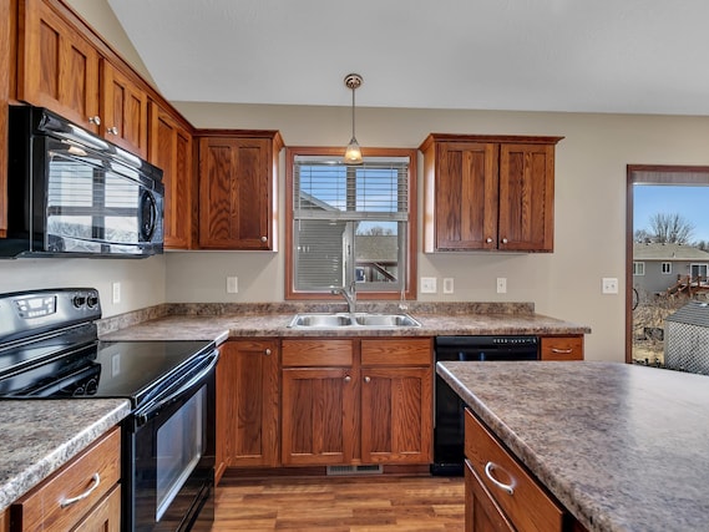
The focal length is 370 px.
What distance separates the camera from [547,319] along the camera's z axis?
2.58 m

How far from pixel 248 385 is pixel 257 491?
60 centimetres

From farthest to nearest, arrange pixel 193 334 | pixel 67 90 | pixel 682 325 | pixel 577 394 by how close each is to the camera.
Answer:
pixel 682 325 > pixel 193 334 > pixel 67 90 > pixel 577 394

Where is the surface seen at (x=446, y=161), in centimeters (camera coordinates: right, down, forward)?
(62, -71, 249)

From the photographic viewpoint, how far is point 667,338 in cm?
308

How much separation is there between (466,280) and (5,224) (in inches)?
104

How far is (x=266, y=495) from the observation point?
6.73 feet

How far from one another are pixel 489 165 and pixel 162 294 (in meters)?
2.50

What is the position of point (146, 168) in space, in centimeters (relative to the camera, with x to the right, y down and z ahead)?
(-96, -45, 167)

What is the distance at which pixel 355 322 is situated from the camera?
259 centimetres

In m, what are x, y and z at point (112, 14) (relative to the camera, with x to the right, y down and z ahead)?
(-1.43, -1.48, 2.13)

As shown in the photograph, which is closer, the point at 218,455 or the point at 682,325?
the point at 218,455

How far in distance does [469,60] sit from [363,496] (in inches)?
110

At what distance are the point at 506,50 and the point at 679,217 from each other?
2027 mm

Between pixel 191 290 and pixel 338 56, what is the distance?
1957mm

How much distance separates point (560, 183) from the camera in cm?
288

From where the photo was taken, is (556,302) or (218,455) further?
(556,302)

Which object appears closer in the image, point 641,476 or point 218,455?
point 641,476

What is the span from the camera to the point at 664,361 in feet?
10.1

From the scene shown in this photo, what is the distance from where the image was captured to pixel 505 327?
7.38 ft

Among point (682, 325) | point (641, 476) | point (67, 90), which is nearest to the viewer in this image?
point (641, 476)

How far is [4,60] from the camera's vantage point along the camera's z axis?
1.03 m

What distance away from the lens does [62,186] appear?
45.4 inches
